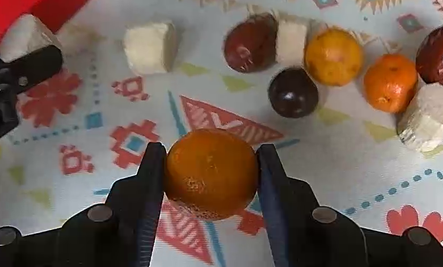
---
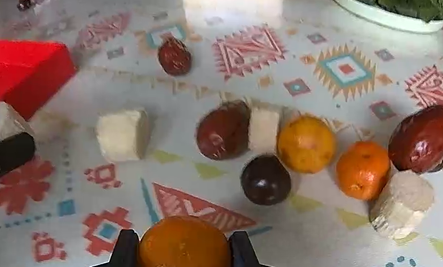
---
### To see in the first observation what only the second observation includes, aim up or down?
up

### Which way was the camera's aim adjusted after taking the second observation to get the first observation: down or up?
down

